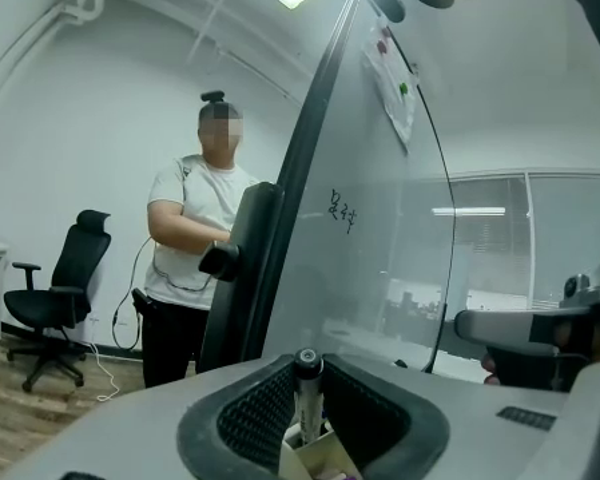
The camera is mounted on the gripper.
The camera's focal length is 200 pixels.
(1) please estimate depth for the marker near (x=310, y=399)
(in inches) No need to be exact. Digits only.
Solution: 4
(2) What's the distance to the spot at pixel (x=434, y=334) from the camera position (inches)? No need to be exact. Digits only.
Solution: 31
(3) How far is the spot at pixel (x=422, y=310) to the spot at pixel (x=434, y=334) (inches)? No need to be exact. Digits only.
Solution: 18
